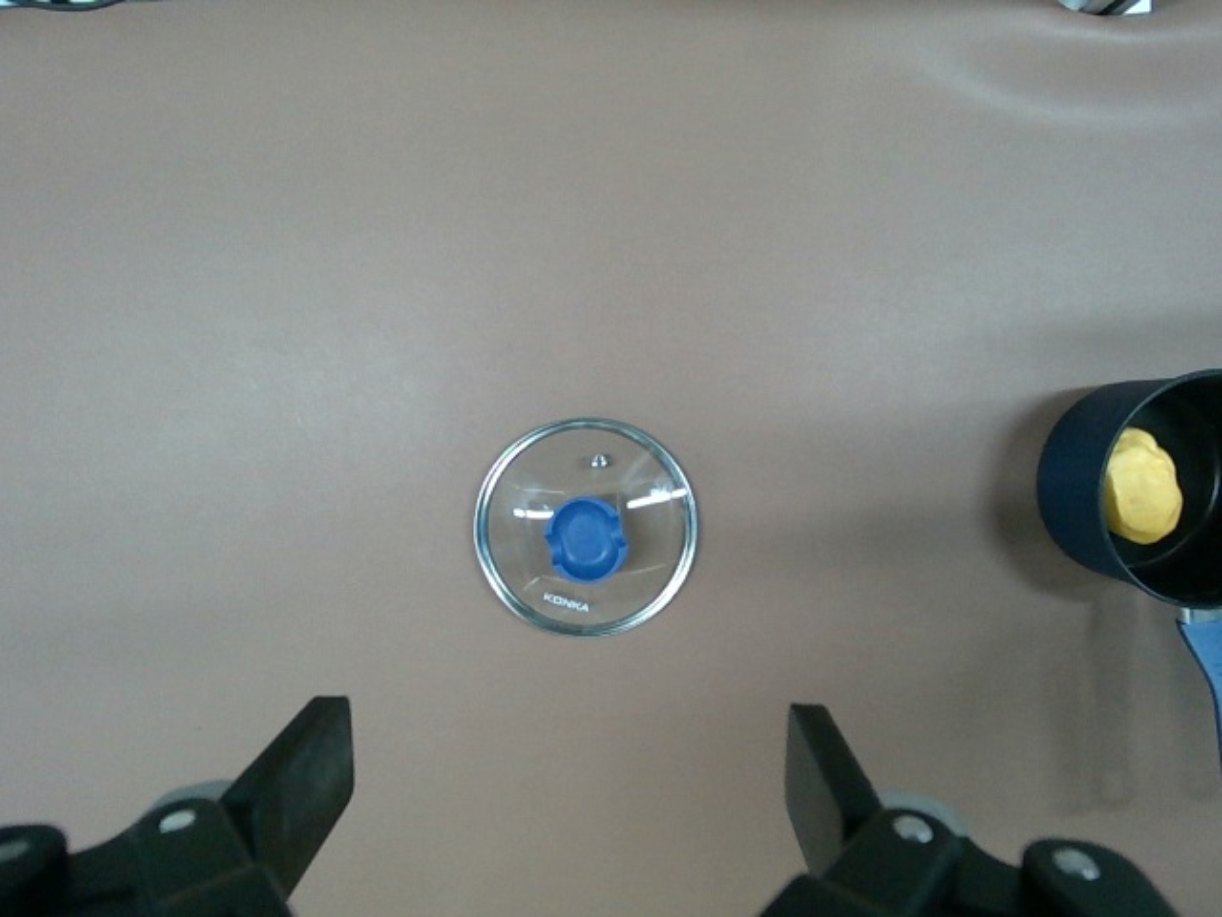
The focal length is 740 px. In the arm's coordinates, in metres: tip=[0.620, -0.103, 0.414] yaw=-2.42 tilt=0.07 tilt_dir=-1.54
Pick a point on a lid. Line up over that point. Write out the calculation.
Lid: at (587, 526)
Where the gripper would land: (581, 537)
Error right in the image ≈ 0.005 m
Error up in the image ≈ 0.007 m
Image right, in the arm's axes = (cos(yaw), sin(yaw)) = (cos(-2.42), sin(-2.42)) = (-0.751, -0.661)
Image up, in the arm's axes = (-sin(yaw), cos(yaw)) = (0.661, -0.751)
Move = error right × image right + error up × image up = 0.005 × (-0.751, -0.661) + 0.007 × (0.661, -0.751) = (0.001, -0.009) m
New position = tip + move = (0.620, -0.103) + (0.001, -0.009) = (0.621, -0.112) m
Length of the move = √(0.001² + (-0.009)²) = 0.009 m
Lined up already (within 0.02 m)? 0.009 < 0.02, so yes
